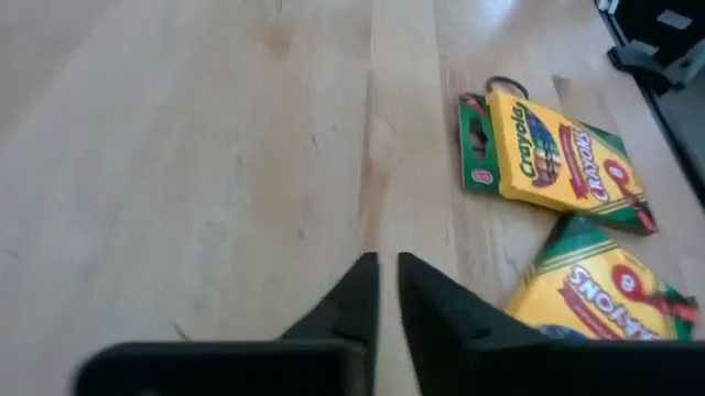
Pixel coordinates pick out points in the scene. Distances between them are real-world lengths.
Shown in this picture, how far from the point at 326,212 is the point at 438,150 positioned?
0.247 ft

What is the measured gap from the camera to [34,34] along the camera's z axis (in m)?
0.15

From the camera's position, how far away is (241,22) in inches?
7.69

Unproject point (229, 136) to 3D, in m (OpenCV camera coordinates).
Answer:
(-0.055, -0.028, 0.157)

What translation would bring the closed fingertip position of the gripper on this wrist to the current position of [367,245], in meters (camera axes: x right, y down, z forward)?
(-0.005, 0.000, 0.040)

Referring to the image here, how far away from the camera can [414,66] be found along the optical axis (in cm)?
21.9

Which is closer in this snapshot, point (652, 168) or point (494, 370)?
point (494, 370)

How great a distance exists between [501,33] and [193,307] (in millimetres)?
279

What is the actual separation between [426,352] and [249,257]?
78 mm

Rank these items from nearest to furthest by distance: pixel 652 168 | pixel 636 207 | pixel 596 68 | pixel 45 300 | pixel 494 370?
pixel 494 370, pixel 45 300, pixel 636 207, pixel 652 168, pixel 596 68

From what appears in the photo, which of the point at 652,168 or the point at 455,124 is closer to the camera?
the point at 455,124

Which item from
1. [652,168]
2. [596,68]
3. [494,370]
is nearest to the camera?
[494,370]

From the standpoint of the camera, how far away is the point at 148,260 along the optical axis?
0.12 metres

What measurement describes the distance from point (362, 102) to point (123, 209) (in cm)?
12.1

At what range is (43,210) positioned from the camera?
121mm

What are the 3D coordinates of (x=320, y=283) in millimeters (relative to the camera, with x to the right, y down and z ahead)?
(-14, 31, 136)

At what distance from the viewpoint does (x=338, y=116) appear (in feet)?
0.59

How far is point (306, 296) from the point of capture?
5.20 inches

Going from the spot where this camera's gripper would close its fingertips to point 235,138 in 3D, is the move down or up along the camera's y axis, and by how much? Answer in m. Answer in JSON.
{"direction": "up", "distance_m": 0.047}

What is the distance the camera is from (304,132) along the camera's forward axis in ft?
0.56

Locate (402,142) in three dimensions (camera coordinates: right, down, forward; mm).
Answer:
(24, -31, 185)

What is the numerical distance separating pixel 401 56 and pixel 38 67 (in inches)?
7.08

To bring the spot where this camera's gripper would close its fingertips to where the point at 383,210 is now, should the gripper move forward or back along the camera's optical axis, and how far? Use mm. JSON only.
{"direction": "forward", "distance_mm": 51}

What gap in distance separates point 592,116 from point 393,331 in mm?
221

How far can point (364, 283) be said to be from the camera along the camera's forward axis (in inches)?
3.24

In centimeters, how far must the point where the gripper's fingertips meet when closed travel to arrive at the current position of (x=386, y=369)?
4.5

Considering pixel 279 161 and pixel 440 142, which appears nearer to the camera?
pixel 279 161
